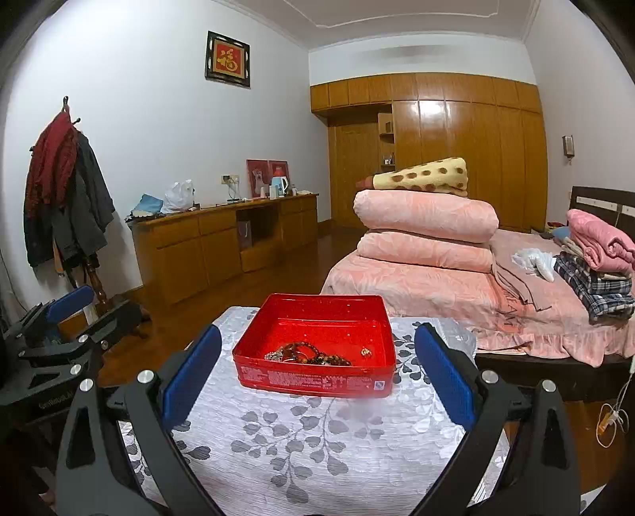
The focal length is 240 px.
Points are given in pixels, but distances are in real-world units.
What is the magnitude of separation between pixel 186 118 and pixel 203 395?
2.325 metres

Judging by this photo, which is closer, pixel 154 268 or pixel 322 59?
pixel 154 268

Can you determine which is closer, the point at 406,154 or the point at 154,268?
the point at 154,268

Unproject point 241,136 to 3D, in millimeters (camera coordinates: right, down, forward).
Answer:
(-857, -1382, 2367)

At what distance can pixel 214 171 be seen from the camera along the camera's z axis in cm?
216.2

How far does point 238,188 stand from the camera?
8.149ft

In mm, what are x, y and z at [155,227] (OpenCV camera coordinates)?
(-1058, -215, 1325)

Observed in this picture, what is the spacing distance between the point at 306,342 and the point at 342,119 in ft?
13.763

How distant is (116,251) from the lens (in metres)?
1.408

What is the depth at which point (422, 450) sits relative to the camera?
219 millimetres

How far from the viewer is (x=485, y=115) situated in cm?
226.2

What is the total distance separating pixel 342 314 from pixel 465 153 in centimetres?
320.5

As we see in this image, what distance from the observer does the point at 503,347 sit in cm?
65.4

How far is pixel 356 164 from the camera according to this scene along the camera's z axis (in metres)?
3.848

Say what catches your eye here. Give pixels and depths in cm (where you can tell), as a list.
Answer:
- red tin box [314,379]: 32.3 cm
- grey leaf-pattern cloth [318,437]: 26.2 cm
- silver chain [273,356]

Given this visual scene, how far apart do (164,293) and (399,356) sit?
159.5 centimetres

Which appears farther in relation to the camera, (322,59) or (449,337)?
(322,59)

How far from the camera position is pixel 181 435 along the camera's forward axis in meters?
0.237
